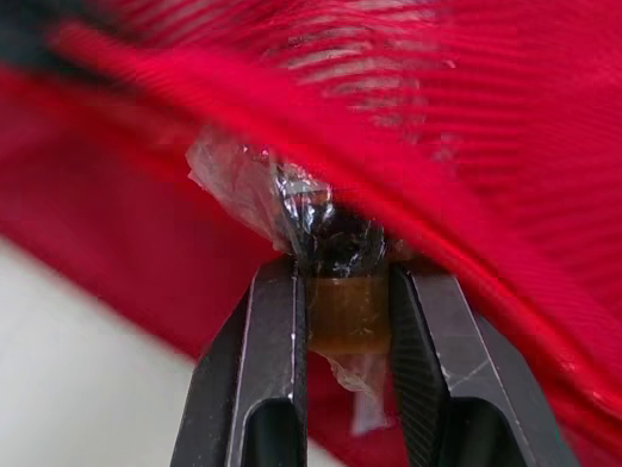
Identify the one closer to the camera: pixel (443, 464) or pixel (346, 313).
A: pixel (346, 313)
B: pixel (443, 464)
B: pixel (443, 464)
Distance from camera: which is greater, pixel (354, 170) or pixel (474, 450)?
A: pixel (354, 170)
B: pixel (474, 450)
A: pixel (354, 170)
If I'm looking through this camera, how far away is pixel (477, 156)?
A: 103 mm
B: 65 mm
A: 103 mm
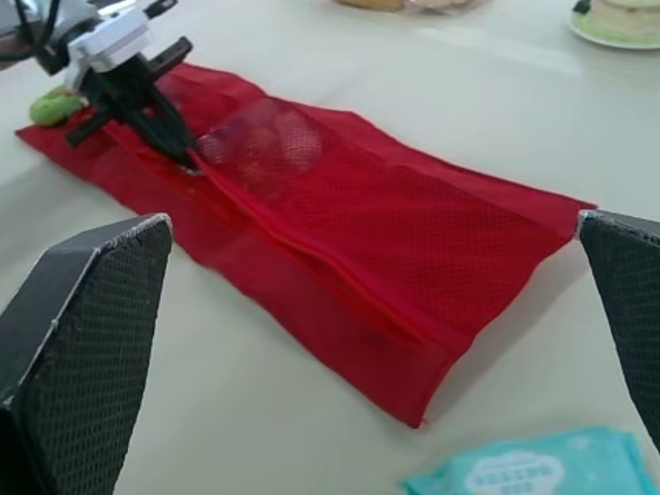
Identify the one closer to the camera: pixel (659, 262) or pixel (273, 193).
A: pixel (659, 262)
B: pixel (273, 193)
A: pixel (659, 262)
Distance from camera: which is greater, pixel (383, 281) or pixel (245, 193)?
A: pixel (383, 281)
B: pixel (245, 193)
B: pixel (245, 193)
If I'm looking through this camera, how far away is pixel (275, 360)?
A: 560 mm
B: 333 mm
C: 940 mm
B: 333 mm
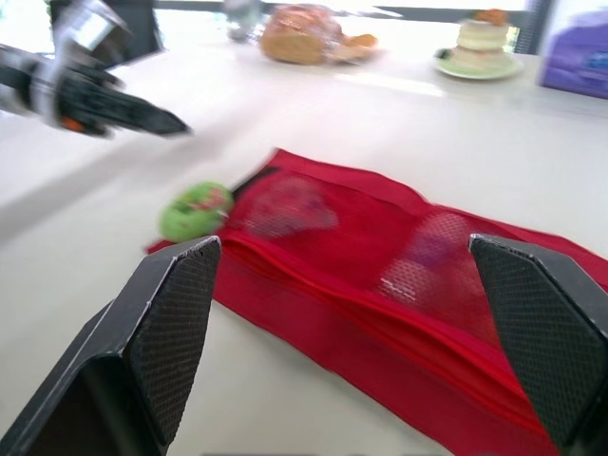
Identify the one closer to the camera: pixel (307, 245) or pixel (273, 139).
A: pixel (273, 139)
B: pixel (307, 245)
B: pixel (307, 245)
Distance from camera: which is greater, pixel (564, 282) or pixel (433, 55)?
A: pixel (564, 282)
B: pixel (433, 55)
B: pixel (433, 55)
If I'm looking through this camera, how far away is pixel (333, 65)?
A: 319 mm
B: 607 mm
B: 607 mm
